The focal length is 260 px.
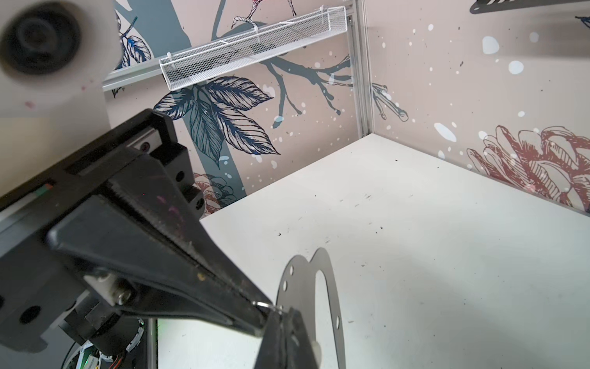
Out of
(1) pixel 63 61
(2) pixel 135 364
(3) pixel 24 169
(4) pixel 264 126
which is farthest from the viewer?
(4) pixel 264 126

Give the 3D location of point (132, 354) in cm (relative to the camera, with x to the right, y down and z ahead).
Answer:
(-26.4, 25.7, 42.8)

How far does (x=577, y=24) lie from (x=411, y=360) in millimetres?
520

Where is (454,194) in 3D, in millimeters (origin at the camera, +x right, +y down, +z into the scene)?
(332, 18, 563)

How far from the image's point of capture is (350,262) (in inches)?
19.18

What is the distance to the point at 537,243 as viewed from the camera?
436mm

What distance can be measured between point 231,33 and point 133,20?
214 millimetres

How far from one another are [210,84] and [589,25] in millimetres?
705

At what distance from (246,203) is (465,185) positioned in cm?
51.5

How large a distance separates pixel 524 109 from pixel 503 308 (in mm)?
354

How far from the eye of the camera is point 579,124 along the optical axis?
1.474ft

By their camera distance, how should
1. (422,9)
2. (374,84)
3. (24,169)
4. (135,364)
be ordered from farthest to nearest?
1. (374,84)
2. (422,9)
3. (135,364)
4. (24,169)

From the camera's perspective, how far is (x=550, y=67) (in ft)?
1.48

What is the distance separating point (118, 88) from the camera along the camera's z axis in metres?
0.58

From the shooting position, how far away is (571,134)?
0.46 meters

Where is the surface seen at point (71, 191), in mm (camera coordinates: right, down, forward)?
(-84, 2, 96)

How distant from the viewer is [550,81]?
18.04 inches

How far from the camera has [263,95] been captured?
0.73m

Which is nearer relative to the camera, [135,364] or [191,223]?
[191,223]

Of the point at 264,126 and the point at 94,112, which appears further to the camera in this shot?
the point at 264,126

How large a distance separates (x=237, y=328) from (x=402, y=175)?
2.043 ft

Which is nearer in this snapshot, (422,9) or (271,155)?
(422,9)

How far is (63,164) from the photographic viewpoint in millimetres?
104
